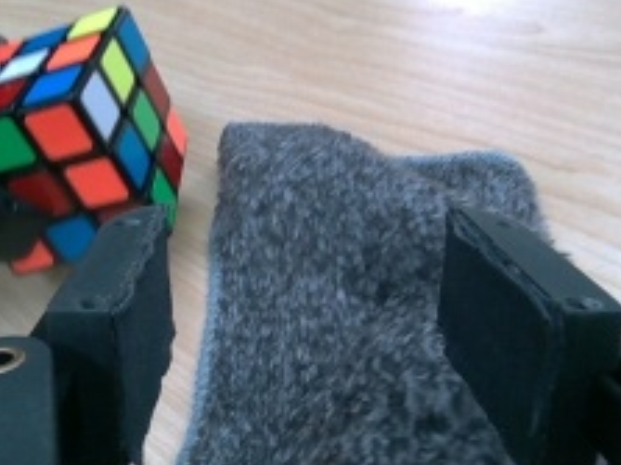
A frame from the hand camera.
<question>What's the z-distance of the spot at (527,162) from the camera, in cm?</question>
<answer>Roughly 23.6cm.</answer>
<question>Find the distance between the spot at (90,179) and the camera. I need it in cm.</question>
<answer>About 16.8cm.</answer>
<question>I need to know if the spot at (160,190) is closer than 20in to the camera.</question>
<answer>yes</answer>
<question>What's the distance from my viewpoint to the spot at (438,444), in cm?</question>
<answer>Maybe 13.2cm.</answer>
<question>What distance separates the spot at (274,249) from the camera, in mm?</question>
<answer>The depth is 198mm.</answer>
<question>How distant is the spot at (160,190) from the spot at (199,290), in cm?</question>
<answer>I get 3.7cm.</answer>
